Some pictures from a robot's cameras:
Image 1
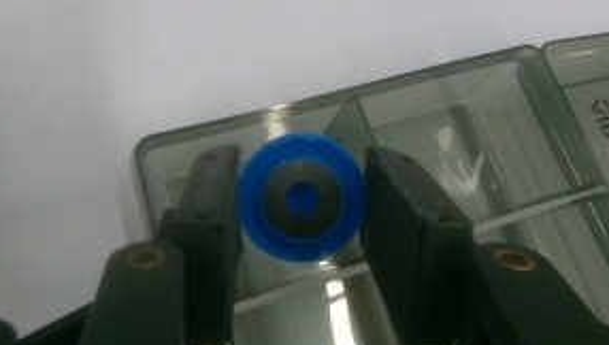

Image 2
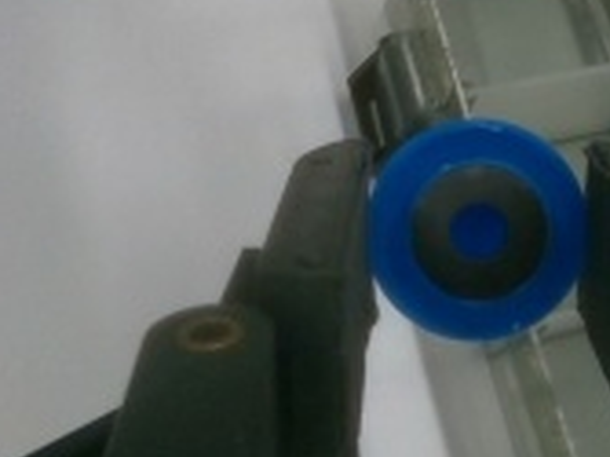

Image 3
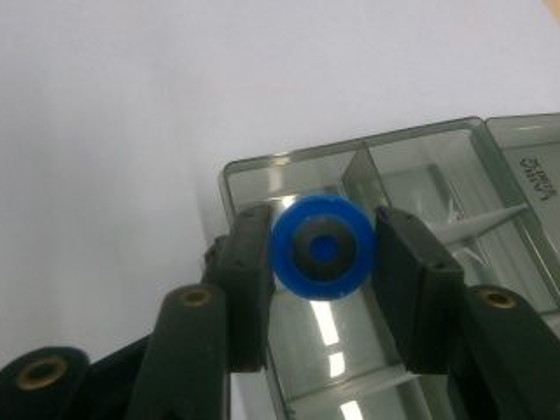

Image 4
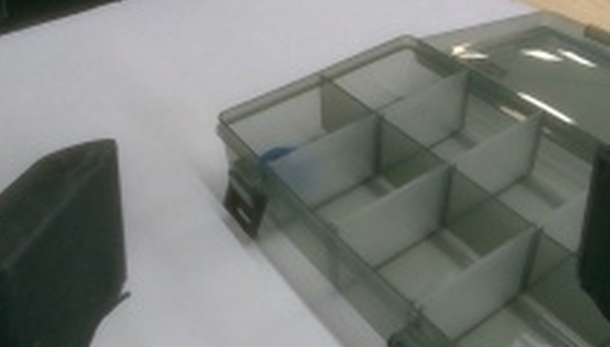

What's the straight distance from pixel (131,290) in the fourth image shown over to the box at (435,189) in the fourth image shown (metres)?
0.144 m
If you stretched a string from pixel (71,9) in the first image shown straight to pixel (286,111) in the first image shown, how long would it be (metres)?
0.103 m
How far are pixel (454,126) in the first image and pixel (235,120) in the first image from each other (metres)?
0.096 m
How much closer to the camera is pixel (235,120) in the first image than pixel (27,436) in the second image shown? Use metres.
0.048 m
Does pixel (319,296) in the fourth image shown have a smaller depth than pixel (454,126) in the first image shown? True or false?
false
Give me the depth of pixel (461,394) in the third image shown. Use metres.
0.064 m
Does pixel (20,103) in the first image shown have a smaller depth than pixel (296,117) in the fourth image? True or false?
true
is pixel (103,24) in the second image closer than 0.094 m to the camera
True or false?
false
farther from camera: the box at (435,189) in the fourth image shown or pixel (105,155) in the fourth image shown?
the box at (435,189) in the fourth image shown
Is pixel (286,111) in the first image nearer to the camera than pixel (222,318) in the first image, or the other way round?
pixel (222,318) in the first image
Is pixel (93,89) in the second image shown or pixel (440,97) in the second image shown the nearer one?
pixel (440,97) in the second image shown
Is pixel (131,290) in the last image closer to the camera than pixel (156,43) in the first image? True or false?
false
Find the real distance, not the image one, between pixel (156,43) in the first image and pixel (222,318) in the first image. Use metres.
0.131 m
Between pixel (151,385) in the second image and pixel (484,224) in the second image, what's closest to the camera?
pixel (151,385) in the second image
